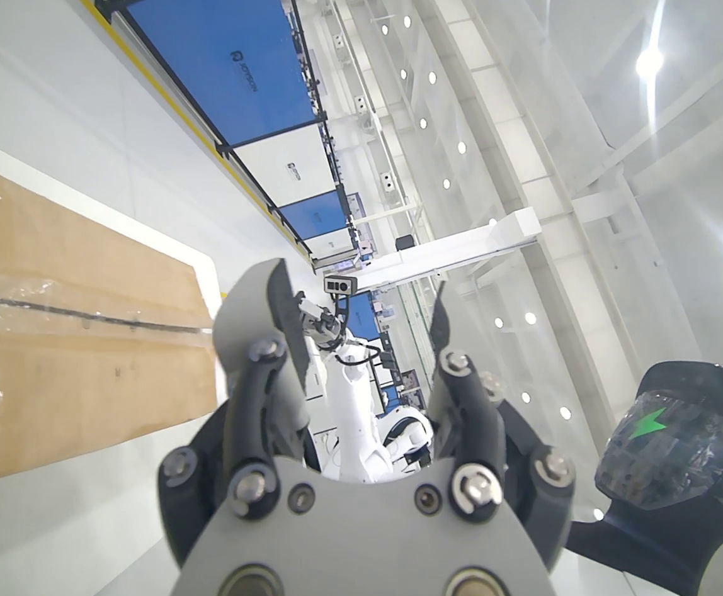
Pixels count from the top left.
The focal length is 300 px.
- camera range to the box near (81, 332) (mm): 271
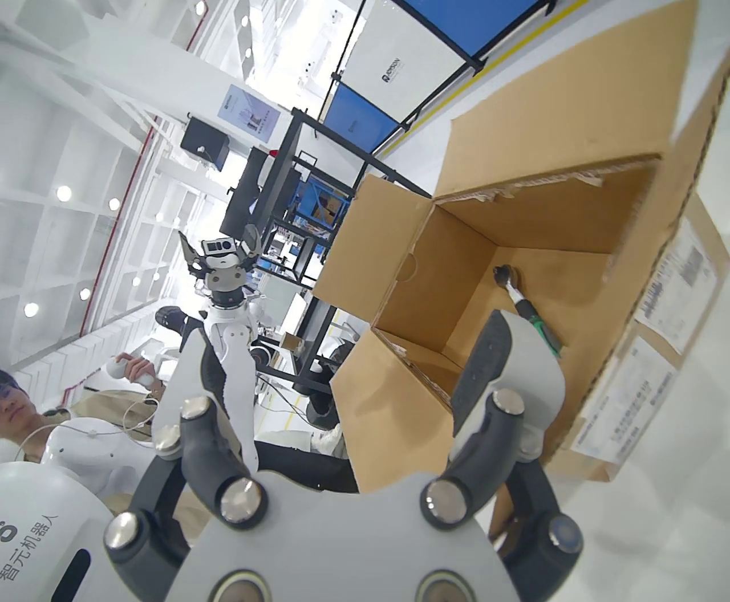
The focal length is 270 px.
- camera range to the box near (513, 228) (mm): 390
